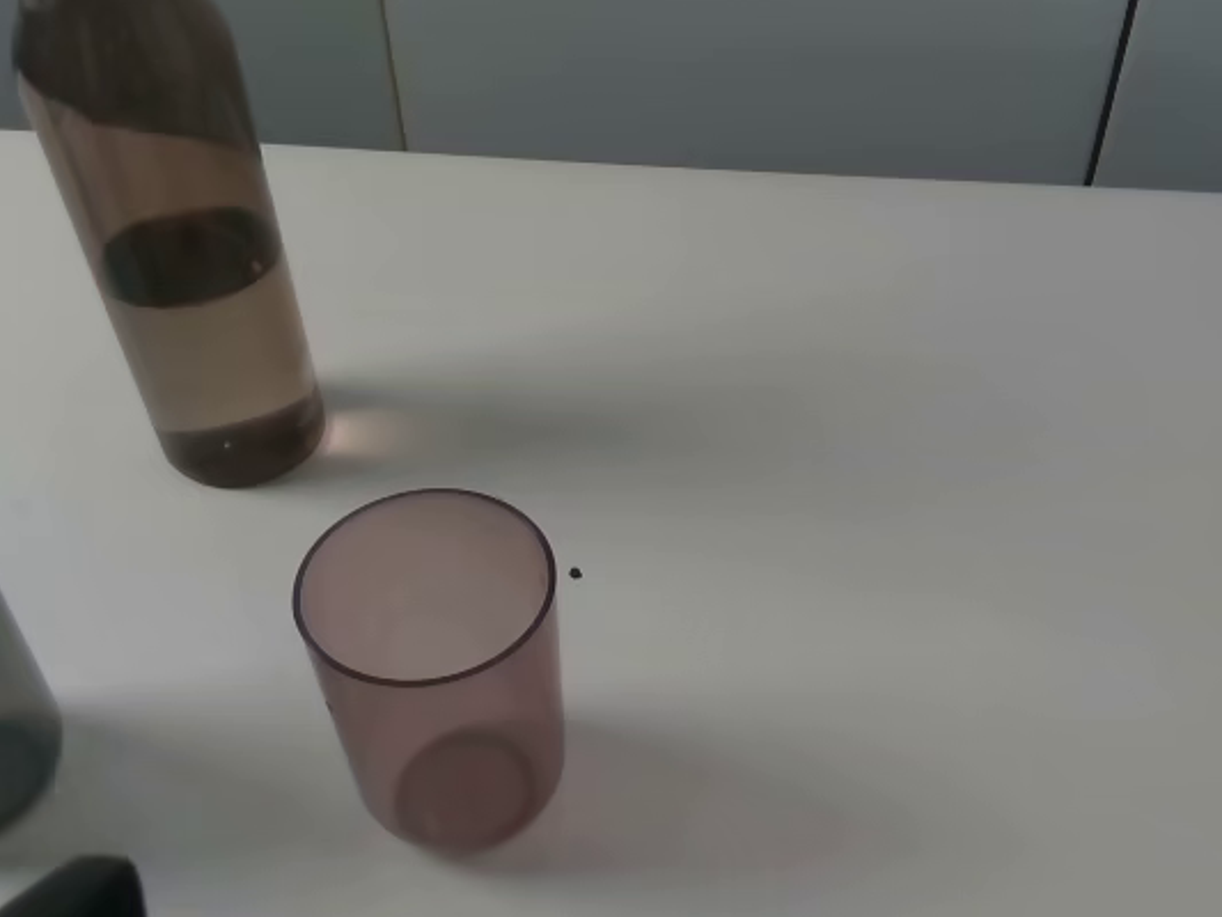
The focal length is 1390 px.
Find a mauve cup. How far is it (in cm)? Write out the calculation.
Pixel: (425, 594)
Endpoints: (420, 492), (438, 849)
Size in pixels = √((438 - 420)² + (849 - 492)²) = 357 px
Real size ≈ 10.5 cm
Distance = focal length × real size / size in pixels = 1390 × 10.5 / 357 = 40.9 cm
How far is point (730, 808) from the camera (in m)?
0.421
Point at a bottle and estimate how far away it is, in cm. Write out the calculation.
Pixel: (134, 99)
Endpoints: (83, 249), (272, 202)
Size in pixels = √((272 - 83)² + (249 - 202)²) = 195 px
Real size ≈ 6.2 cm
Distance = focal length × real size / size in pixels = 1390 × 6.2 / 195 = 44.2 cm
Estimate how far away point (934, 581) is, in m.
0.490
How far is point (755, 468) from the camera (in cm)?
53.8
